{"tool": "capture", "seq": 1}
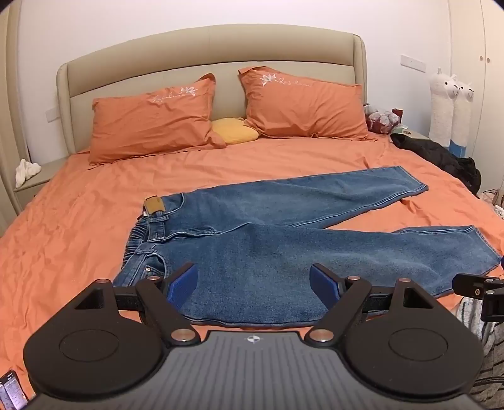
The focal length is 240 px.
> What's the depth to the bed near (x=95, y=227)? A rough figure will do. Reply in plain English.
In camera coordinates, the bed near (x=95, y=227) has a depth of 541 millimetres.
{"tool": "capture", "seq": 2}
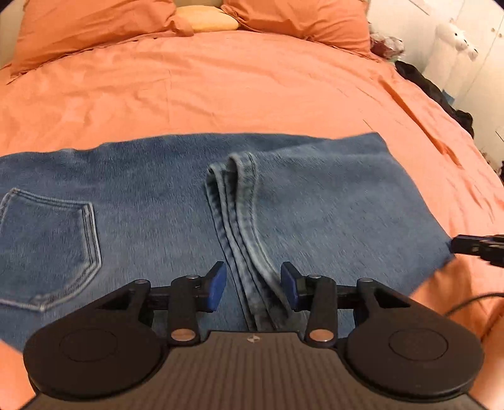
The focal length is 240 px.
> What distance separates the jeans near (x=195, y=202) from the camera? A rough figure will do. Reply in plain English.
The camera's distance to the jeans near (x=195, y=202) comes out to 201 millimetres.
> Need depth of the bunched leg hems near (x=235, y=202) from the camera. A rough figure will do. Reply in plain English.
Seen from the camera, the bunched leg hems near (x=235, y=202) lie at a depth of 179 millimetres.
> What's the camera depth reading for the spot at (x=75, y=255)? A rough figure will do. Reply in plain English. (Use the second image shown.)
Looking through the camera, the spot at (x=75, y=255) is about 141 millimetres away.
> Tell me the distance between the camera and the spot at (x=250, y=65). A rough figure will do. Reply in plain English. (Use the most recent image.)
The estimated depth of the spot at (x=250, y=65) from the camera is 432 millimetres.
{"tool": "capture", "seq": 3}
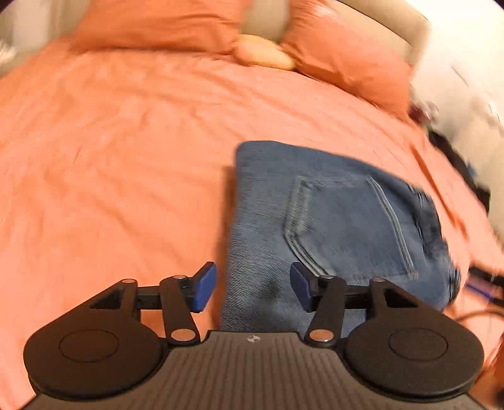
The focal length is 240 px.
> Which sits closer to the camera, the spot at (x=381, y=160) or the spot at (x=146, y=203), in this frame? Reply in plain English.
The spot at (x=381, y=160) and the spot at (x=146, y=203) differ in depth, and the closer of them is the spot at (x=146, y=203).
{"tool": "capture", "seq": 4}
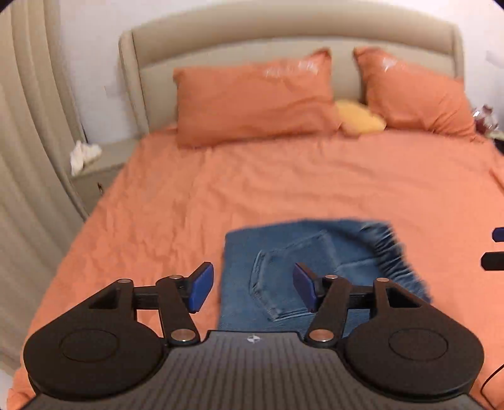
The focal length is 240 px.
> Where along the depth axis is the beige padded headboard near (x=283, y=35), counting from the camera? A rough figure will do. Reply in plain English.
The range from the camera to the beige padded headboard near (x=283, y=35) is 863 millimetres.
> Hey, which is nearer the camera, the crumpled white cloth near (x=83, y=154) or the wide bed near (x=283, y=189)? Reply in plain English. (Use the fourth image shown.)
Between the crumpled white cloth near (x=83, y=154) and the wide bed near (x=283, y=189), the one that comes first in depth is the wide bed.
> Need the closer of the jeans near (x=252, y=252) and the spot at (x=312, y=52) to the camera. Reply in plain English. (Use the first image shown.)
Between the jeans near (x=252, y=252) and the spot at (x=312, y=52), the one that comes first in depth is the jeans near (x=252, y=252).
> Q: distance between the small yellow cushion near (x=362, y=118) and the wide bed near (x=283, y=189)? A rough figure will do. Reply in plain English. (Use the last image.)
The small yellow cushion near (x=362, y=118) and the wide bed near (x=283, y=189) sit about 538 millimetres from each other.
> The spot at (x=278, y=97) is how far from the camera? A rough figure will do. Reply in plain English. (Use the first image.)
The spot at (x=278, y=97) has a depth from the camera of 1033 millimetres.
